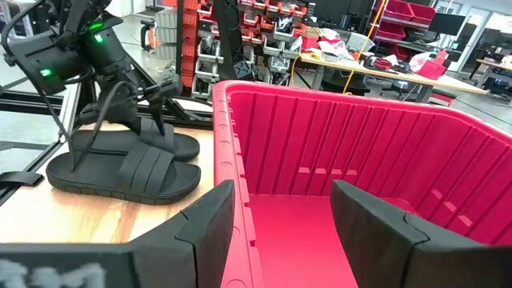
> Robot, how far are your fingertips from the black slide at <139, 177>?
A. 90.2 centimetres
B. 36.5 centimetres
C. 57.4 centimetres
B.
> you're the gripper. is the bin at <301, 138> less than 60 centimetres from your fingertips?
A. Yes
B. No
A.
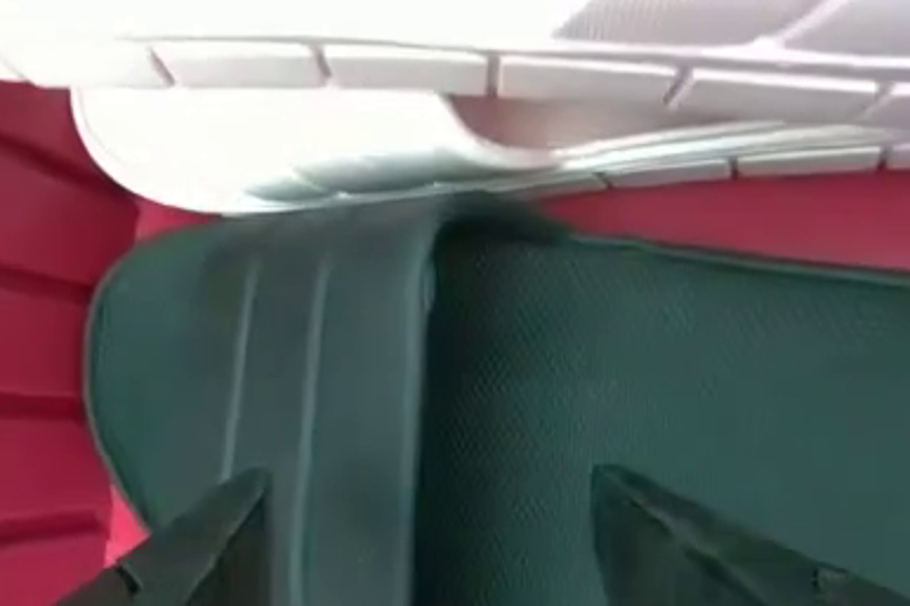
> Robot, how far are your fingertips from the black slide?
A. 6.6 centimetres
B. 18.8 centimetres
C. 11.2 centimetres
A.
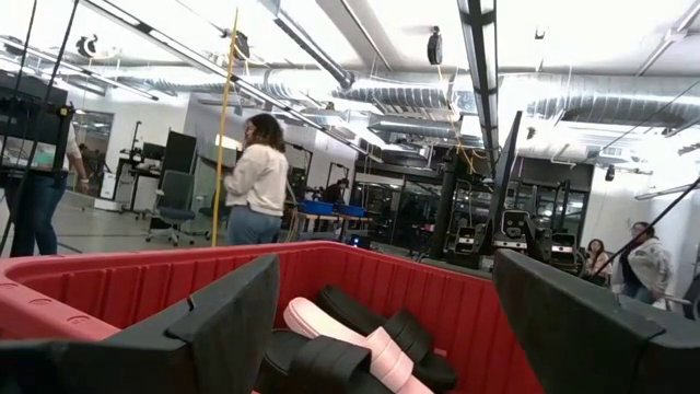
> Robot, how far are your fingertips from the pink slide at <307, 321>?
A. 41.5 centimetres
B. 60.1 centimetres
A.
